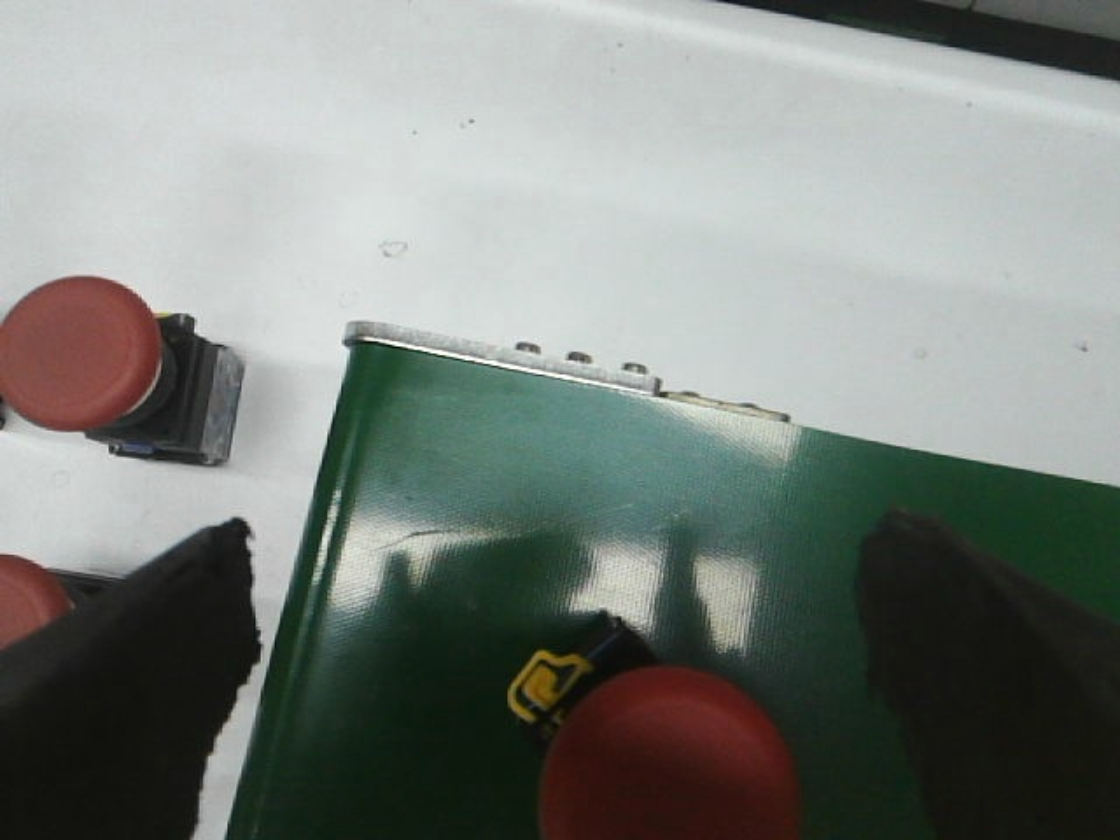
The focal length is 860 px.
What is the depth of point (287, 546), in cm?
26.7
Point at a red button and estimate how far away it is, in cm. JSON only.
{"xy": [669, 763], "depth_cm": 14.4}
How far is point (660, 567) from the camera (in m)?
0.202
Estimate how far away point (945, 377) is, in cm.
28.7
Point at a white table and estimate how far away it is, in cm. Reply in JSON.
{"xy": [700, 195], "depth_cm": 29.9}
